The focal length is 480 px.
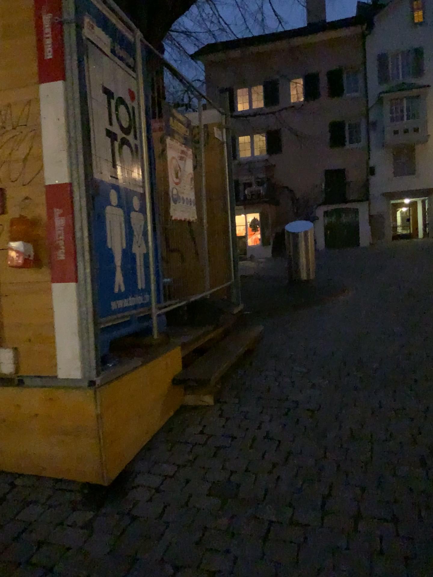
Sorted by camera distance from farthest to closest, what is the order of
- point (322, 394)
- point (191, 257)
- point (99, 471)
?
point (191, 257), point (322, 394), point (99, 471)

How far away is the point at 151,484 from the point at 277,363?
2081 millimetres

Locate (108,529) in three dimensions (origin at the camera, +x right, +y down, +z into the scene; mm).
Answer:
(-467, 1078, 2082)

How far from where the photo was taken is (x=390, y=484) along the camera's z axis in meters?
2.37

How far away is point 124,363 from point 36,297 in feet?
2.07

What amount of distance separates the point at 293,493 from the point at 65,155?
6.62 ft

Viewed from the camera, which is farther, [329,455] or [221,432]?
[221,432]

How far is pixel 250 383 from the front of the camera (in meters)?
3.83

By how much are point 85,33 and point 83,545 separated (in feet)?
8.47

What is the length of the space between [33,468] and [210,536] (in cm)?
110

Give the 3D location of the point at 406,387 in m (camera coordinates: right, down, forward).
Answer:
(1.43, 0.79, 3.60)

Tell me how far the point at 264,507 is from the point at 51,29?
2.54m

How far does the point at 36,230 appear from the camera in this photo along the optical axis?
100 inches

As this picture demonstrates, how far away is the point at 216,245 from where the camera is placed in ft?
16.4

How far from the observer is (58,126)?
7.87 feet

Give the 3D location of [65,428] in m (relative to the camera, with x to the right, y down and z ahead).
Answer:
(-0.78, 0.76, 2.48)

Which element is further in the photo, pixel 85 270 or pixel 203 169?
pixel 203 169

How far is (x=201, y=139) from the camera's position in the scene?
4324 mm

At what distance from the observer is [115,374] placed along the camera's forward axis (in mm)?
2572

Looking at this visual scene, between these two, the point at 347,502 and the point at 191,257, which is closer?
the point at 347,502

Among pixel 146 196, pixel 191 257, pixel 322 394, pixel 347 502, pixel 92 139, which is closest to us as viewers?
pixel 347 502

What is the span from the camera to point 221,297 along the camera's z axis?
4766 mm

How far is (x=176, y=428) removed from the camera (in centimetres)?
307
